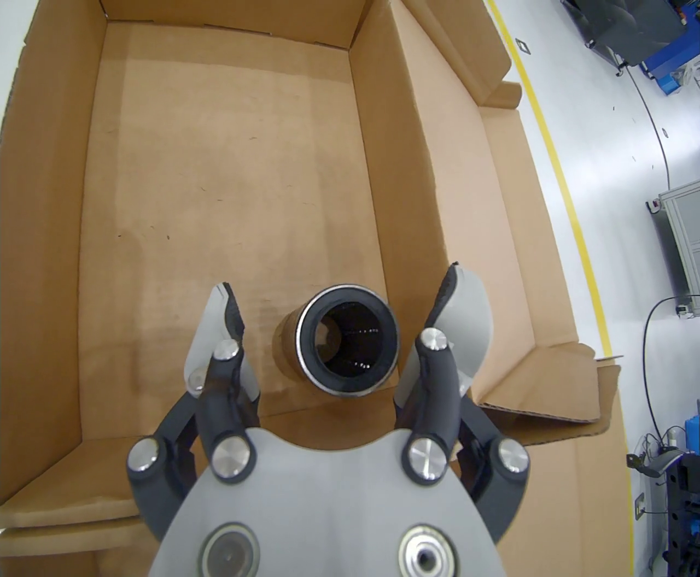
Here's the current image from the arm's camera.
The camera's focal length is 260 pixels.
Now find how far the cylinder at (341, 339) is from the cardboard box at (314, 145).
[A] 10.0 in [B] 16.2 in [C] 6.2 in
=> C
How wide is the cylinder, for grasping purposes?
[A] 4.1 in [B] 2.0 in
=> B
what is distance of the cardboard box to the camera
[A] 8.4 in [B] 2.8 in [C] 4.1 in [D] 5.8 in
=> A
